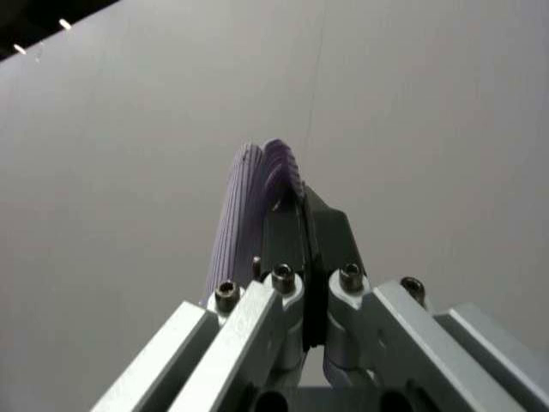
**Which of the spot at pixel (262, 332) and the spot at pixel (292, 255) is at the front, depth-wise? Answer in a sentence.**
The closer one is the spot at pixel (262, 332).

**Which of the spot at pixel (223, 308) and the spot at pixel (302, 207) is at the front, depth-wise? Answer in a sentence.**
The closer one is the spot at pixel (223, 308).

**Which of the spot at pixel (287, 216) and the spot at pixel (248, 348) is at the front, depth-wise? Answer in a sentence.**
The closer one is the spot at pixel (248, 348).

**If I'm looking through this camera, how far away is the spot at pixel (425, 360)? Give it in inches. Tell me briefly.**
Somewhere near 2.5 in.

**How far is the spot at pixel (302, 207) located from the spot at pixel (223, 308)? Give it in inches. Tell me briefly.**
Roughly 2.4 in.

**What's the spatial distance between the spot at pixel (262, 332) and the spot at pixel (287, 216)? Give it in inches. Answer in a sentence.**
I get 2.2 in.

